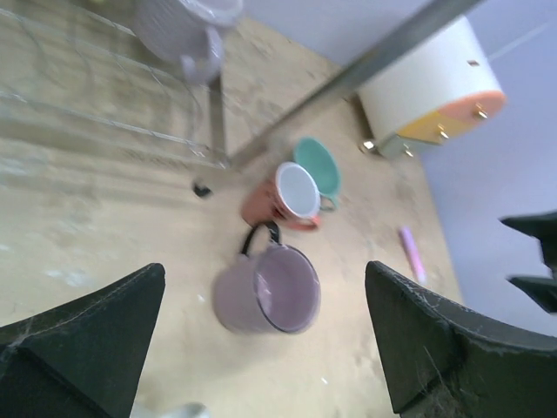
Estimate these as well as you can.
lens-to-pixel x=103, y=216 distance ... 331mm
lens-to-pixel x=273, y=30 distance ... 637mm
lens-to-pixel x=484, y=312 distance ... 810mm
lens-to-pixel x=35, y=354 distance ... 69mm
lens-to-pixel x=57, y=377 distance ... 76mm
lens-to-pixel x=523, y=196 distance ... 769mm
